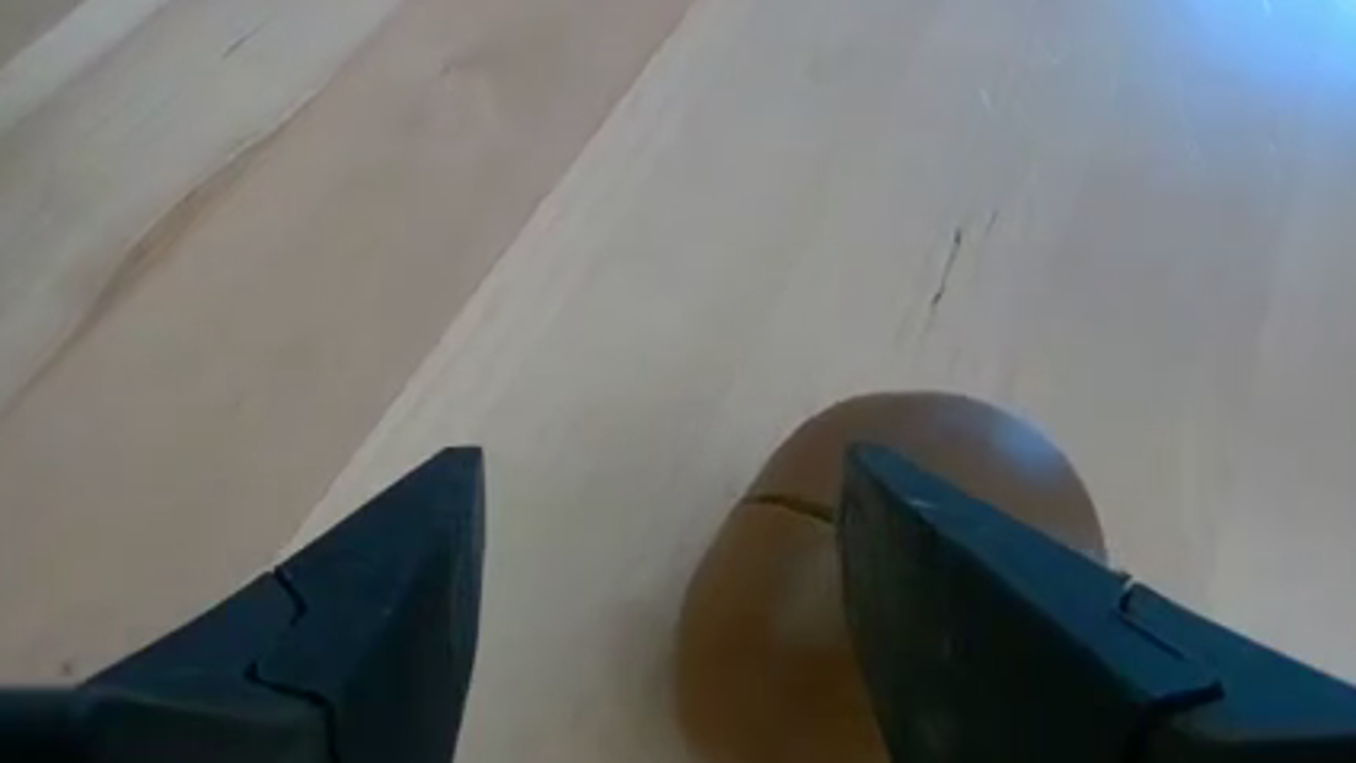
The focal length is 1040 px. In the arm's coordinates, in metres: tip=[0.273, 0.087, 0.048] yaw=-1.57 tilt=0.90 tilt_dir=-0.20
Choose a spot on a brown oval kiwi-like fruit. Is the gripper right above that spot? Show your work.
Brown oval kiwi-like fruit: at (770, 691)
Going straight down, the gripper lands at: (526, 622)
Offset right in the image ≈ 0.025 m
Offset up in the image ≈ -0.014 m
Image right, in the arm's axes = (cos(yaw), sin(yaw)) = (cos(-1.57), sin(-1.57)) = (0.001, -1.000)
Image up, in the arm's axes = (-sin(yaw), cos(yaw)) = (1.000, 0.001)
Move = offset right × image right + offset up × image up = 0.025 × (0.001, -1.000) + (-0.014) × (1.000, 0.001) = (-0.014, -0.025) m
New position = tip + move = (0.273, 0.087) + (-0.014, -0.025) = (0.259, 0.062) m
Length of the move = √((-0.014)² + (-0.025)²) = 0.029 m
Lined up (within 0.02 m)? 0.029 ≥ 0.02, so no
